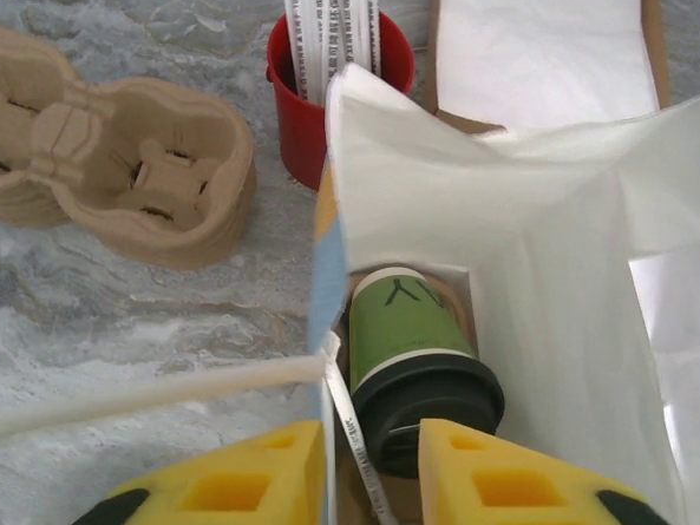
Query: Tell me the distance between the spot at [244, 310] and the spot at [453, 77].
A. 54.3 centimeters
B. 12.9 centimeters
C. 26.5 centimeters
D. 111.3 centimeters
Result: C. 26.5 centimeters
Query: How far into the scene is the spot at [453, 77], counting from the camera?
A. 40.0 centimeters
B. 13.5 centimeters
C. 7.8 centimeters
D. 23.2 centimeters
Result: A. 40.0 centimeters
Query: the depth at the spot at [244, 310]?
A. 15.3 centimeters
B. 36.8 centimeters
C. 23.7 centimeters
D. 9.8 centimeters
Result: B. 36.8 centimeters
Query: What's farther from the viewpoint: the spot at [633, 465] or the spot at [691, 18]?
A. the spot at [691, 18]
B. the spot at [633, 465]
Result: A. the spot at [691, 18]
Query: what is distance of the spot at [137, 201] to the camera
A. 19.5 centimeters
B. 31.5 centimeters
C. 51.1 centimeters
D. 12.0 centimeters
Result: B. 31.5 centimeters
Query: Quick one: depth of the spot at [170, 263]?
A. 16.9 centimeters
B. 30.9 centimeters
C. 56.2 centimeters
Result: B. 30.9 centimeters
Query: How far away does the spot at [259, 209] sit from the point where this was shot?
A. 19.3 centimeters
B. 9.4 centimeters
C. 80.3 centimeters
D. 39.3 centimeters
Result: D. 39.3 centimeters
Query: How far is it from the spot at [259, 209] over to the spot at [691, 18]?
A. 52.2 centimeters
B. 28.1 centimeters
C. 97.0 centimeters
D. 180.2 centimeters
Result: A. 52.2 centimeters
